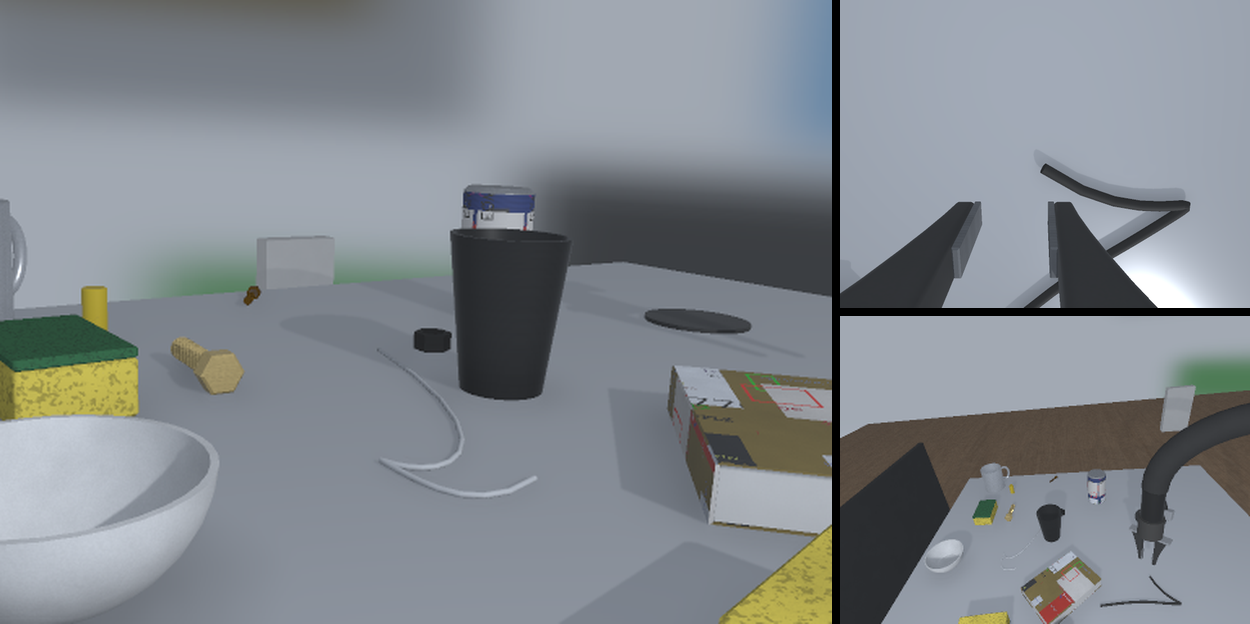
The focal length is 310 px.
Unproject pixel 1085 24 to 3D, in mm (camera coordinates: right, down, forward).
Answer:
(19, -61, 149)

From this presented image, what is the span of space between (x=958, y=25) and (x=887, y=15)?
0.031m

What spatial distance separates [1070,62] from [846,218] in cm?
14.6

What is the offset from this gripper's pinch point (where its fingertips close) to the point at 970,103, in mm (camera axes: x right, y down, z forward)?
(-26, -47, 39)

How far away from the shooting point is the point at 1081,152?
0.169 meters

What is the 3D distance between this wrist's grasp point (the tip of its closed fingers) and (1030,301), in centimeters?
10.8

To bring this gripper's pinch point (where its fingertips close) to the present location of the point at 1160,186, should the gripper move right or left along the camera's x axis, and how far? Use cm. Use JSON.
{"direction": "right", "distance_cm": 7.7}

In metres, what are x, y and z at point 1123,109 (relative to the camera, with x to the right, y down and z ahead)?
(0.041, -0.023, 0.163)

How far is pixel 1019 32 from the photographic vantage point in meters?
0.148

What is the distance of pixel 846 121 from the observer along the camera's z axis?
0.155 m

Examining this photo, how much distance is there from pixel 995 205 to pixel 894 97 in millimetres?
76

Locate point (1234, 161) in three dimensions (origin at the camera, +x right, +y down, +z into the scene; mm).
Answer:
(108, 4, 178)

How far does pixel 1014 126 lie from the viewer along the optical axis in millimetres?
162

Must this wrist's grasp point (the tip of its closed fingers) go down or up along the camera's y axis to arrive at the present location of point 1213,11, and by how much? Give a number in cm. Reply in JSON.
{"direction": "up", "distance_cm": 9.1}

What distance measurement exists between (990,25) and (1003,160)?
0.067m

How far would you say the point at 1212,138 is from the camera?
0.565 ft

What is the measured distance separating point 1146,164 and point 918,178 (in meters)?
0.124

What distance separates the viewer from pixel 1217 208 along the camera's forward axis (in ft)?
0.613

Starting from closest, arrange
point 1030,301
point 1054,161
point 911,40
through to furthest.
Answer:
point 911,40 → point 1054,161 → point 1030,301

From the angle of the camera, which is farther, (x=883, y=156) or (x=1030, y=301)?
(x=1030, y=301)

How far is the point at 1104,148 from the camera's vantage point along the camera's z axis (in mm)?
169

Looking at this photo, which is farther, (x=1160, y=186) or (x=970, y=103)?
(x=1160, y=186)

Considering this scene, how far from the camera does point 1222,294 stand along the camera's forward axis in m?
0.208

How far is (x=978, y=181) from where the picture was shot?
0.558ft

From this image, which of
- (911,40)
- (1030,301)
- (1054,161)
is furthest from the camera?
(1030,301)

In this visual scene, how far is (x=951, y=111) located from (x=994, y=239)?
78 mm
